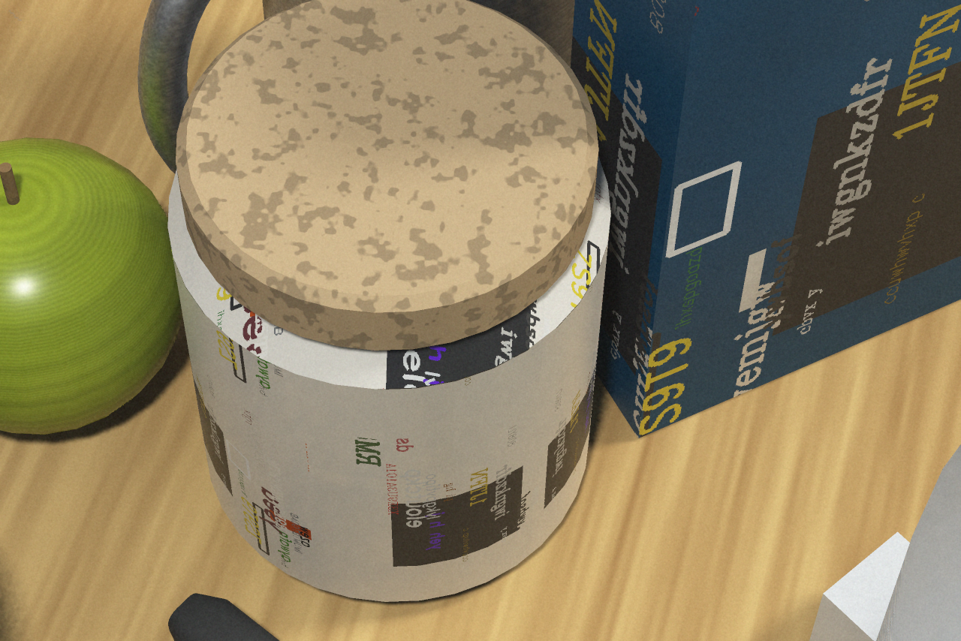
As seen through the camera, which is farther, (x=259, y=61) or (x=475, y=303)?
(x=259, y=61)

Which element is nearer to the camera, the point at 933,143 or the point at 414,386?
the point at 414,386

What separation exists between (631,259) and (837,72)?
0.196ft

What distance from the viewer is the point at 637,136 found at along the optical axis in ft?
1.332

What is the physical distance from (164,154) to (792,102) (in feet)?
0.437

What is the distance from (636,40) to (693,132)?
19 millimetres

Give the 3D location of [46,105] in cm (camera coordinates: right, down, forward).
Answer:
(-10.4, -5.1, 52.3)

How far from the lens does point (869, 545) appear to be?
0.456 m

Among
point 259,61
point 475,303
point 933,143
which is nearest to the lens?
point 475,303

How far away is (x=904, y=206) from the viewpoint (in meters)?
0.447

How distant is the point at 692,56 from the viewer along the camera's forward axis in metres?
0.372

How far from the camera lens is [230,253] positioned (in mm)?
370

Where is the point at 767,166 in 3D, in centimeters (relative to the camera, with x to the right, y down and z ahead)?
(5.4, -2.9, 41.0)

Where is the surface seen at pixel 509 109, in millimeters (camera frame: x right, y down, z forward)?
(5, -37, 388)

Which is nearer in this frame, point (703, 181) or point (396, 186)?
point (396, 186)

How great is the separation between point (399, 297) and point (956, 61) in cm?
12.3

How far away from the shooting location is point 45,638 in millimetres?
441

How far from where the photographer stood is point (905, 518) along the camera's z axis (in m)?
0.459

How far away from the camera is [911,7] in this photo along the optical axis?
392 millimetres

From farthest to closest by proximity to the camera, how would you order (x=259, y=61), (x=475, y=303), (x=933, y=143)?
(x=933, y=143) → (x=259, y=61) → (x=475, y=303)

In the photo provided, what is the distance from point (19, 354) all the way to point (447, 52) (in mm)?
106

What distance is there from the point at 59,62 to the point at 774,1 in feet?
0.724

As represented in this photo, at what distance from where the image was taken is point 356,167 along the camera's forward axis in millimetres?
380
